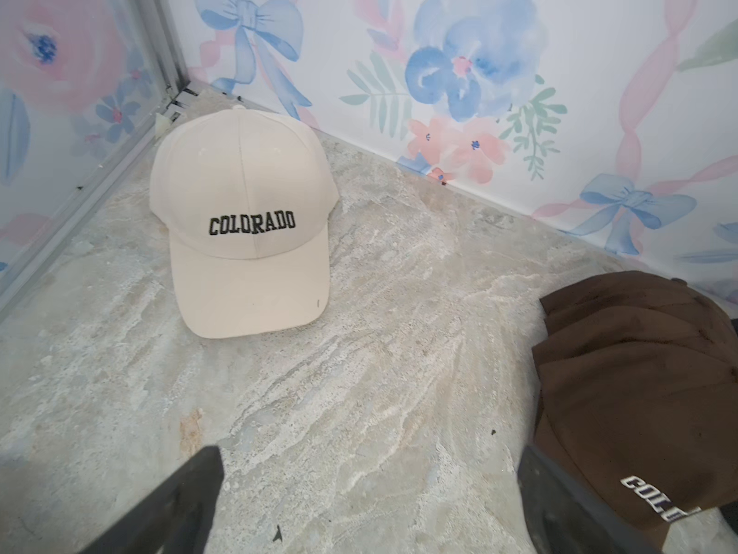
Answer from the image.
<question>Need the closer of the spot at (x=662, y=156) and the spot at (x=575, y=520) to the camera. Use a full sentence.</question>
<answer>In the comparison between the spot at (x=662, y=156) and the spot at (x=575, y=520), the closer to the camera is the spot at (x=575, y=520).</answer>
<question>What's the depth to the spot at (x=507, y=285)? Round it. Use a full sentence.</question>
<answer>The estimated depth of the spot at (x=507, y=285) from the camera is 42 centimeters.</answer>
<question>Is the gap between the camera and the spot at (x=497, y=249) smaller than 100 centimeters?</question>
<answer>Yep</answer>
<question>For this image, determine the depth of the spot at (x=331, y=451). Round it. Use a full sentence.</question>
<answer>As far as I can tell, the spot at (x=331, y=451) is 30 centimeters from the camera.</answer>
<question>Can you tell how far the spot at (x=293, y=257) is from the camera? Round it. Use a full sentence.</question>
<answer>The range from the camera to the spot at (x=293, y=257) is 34 centimeters.</answer>
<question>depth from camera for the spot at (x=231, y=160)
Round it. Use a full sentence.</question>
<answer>The z-distance from the camera to the spot at (x=231, y=160) is 28 centimeters.</answer>
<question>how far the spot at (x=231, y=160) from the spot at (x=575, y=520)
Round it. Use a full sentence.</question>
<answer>As the crow flies, the spot at (x=231, y=160) to the spot at (x=575, y=520) is 31 centimeters.</answer>
